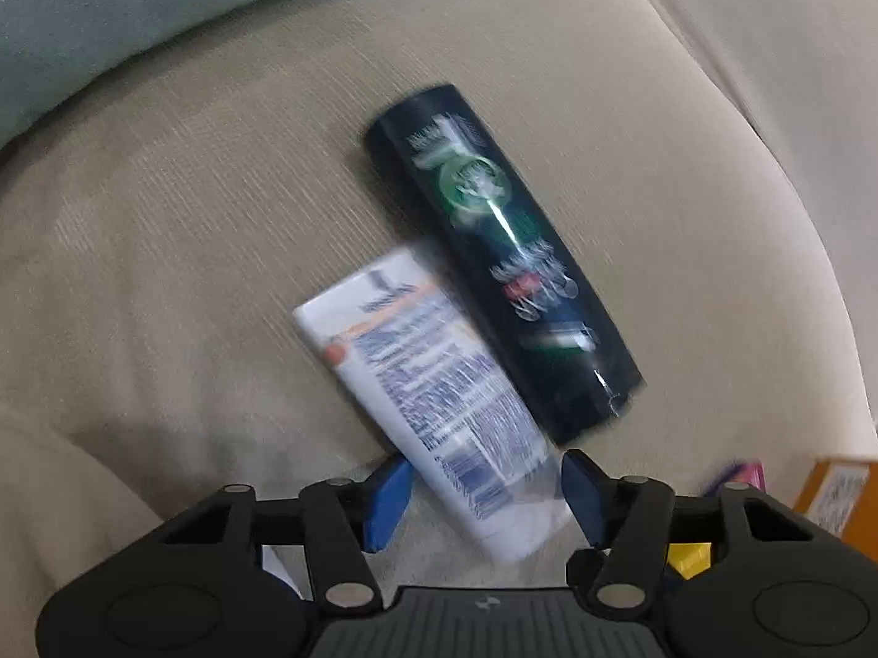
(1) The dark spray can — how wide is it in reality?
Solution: 4 centimeters.
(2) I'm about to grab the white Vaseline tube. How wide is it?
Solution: 4 centimeters.
